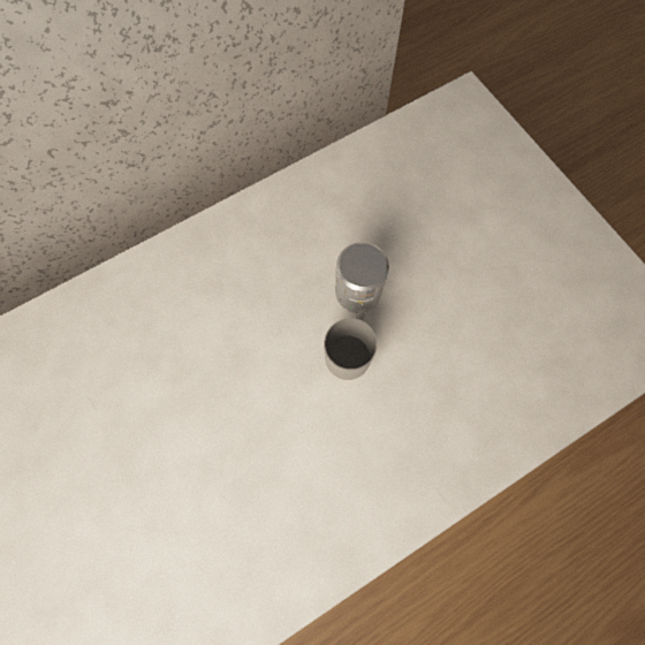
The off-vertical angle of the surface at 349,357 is 90 degrees.
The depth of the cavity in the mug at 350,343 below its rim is 9 centimetres.
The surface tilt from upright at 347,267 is 90 degrees.
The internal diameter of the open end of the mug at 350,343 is 7 centimetres.
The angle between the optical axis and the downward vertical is 16 degrees.
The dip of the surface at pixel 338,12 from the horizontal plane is 90 degrees.
